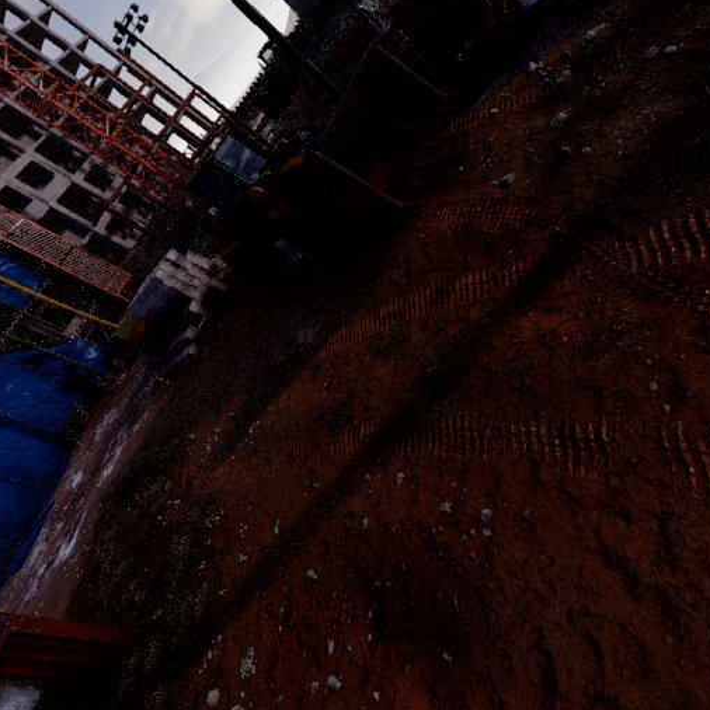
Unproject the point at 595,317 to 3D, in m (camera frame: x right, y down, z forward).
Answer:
(2.87, -0.44, 5.11)

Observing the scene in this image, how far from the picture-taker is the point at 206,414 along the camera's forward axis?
15.5 m

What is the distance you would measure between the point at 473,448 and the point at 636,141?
4967 mm

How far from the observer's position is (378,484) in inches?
278

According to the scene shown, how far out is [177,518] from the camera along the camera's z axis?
13.0 meters

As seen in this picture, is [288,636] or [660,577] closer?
[660,577]

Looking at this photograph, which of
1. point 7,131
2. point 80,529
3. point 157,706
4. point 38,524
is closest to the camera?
point 157,706

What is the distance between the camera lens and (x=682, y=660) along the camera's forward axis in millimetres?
3403

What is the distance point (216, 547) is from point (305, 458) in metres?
3.21

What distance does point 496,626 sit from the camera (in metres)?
4.71

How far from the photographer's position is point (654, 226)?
524cm

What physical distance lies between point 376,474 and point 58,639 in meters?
8.63

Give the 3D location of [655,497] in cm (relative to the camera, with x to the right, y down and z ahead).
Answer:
(278, 131, 400)

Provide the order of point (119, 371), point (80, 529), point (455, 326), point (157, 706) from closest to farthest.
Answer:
1. point (455, 326)
2. point (157, 706)
3. point (80, 529)
4. point (119, 371)

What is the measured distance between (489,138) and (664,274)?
586 centimetres

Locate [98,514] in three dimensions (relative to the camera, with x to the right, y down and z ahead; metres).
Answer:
(-10.66, 6.63, 20.25)

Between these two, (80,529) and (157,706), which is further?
(80,529)

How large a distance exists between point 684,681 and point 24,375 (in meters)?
44.4

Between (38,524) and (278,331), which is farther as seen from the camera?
(38,524)

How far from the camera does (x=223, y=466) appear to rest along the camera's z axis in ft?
40.1

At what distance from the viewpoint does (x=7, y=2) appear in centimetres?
4870

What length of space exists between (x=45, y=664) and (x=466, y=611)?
32.8 ft

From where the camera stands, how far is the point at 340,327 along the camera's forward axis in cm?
1068
